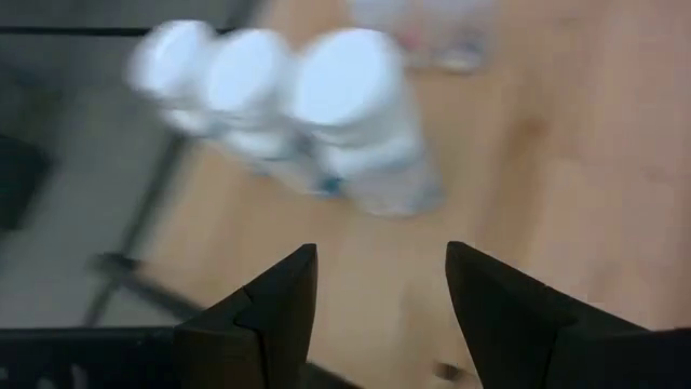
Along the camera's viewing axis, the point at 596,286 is 25.9 cm out.
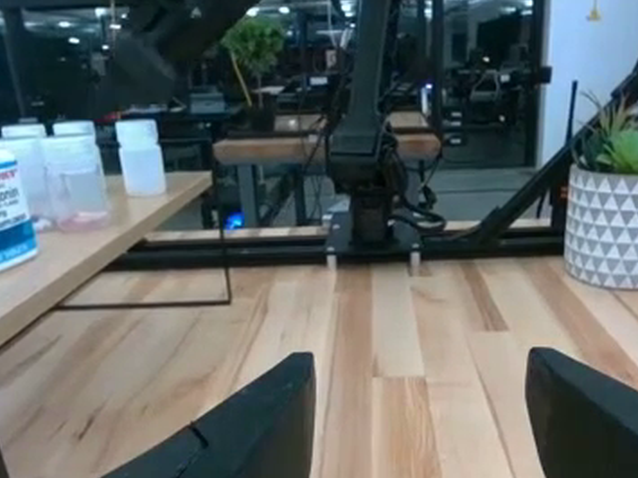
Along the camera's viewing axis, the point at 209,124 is 307.2 cm out.
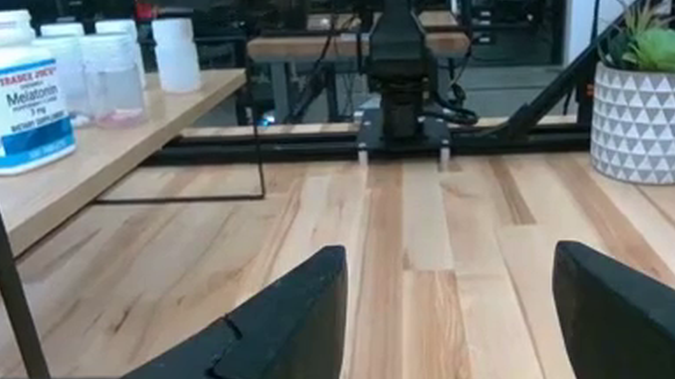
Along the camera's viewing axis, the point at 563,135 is 72.9 cm out.
